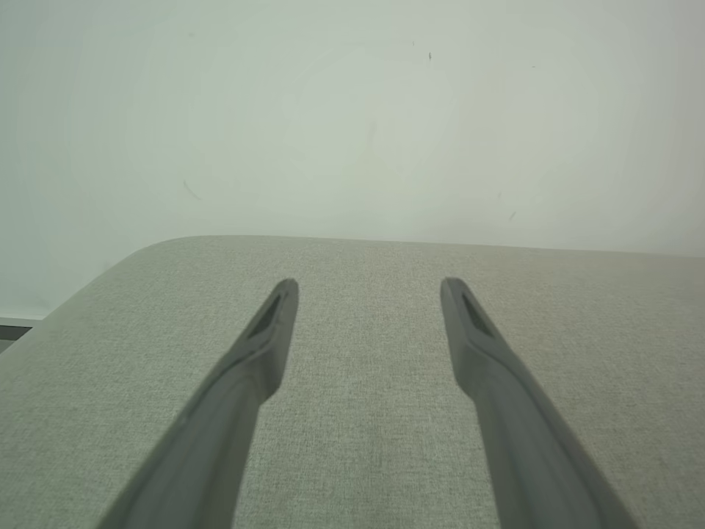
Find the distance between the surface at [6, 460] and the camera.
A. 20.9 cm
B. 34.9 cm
A. 20.9 cm
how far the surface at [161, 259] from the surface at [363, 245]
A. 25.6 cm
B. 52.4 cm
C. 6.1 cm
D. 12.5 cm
A. 25.6 cm
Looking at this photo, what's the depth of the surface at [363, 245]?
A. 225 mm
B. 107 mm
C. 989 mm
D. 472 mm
D. 472 mm
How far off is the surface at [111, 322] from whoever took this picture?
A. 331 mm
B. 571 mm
A. 331 mm
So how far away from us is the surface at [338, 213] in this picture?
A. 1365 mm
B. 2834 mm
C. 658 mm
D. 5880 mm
C. 658 mm
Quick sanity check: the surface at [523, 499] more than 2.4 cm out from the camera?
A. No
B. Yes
B. Yes
